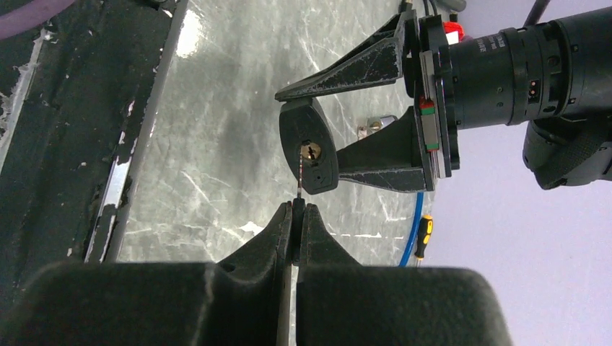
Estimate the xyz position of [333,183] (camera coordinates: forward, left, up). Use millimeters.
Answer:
(193, -14, -7)

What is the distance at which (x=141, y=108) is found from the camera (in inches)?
8.21

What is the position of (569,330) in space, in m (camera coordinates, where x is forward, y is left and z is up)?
(0.593, -0.492, -0.304)

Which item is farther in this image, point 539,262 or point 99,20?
point 539,262

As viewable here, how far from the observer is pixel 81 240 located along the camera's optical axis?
7.56 inches

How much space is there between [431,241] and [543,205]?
0.802 ft

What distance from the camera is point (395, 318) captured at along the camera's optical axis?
0.099 feet

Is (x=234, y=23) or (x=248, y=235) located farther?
(x=248, y=235)

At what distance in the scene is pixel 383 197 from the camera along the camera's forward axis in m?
0.534

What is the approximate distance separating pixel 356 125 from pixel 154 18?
0.281m

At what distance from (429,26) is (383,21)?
264 mm

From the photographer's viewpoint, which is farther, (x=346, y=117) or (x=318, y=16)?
(x=346, y=117)

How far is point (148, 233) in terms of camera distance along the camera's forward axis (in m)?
0.225

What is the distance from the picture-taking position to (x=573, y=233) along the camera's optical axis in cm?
61.6

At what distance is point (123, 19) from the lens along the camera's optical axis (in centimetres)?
19.2

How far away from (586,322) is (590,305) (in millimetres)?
33

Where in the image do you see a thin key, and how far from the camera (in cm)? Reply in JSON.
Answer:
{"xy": [300, 173], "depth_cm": 18.9}

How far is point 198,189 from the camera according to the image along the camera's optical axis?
252mm
